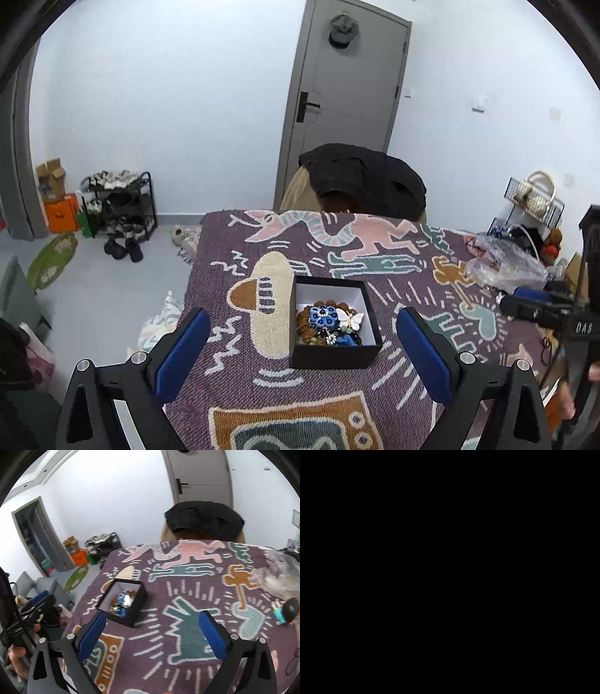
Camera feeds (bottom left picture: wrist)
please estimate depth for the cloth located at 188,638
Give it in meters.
0.22 meters
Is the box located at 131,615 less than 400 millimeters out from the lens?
Yes
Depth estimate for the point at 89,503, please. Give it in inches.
61 inches
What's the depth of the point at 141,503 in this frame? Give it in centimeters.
149 centimeters
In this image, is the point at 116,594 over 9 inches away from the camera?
Yes
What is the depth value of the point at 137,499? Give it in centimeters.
146 centimeters
